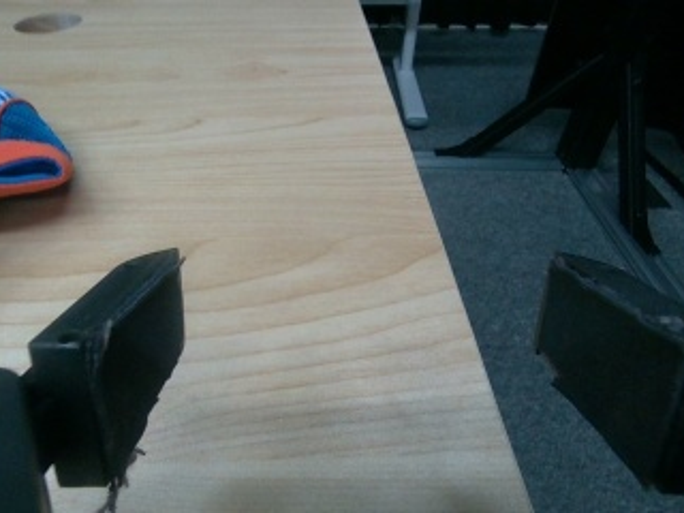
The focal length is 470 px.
is point (475, 454) closer than 0.06 metres to the camera No
is point (122, 300) closer than 0.17 metres to the camera Yes
is point (69, 456) closer than 0.03 metres to the camera No
is point (409, 332) closer than 0.1 metres to the camera No
is point (657, 242) closer than 2 metres to the camera Yes
is point (325, 278) closer than 0.07 metres to the camera No
So how far away from us is point (351, 385) in this picture? 0.137 metres
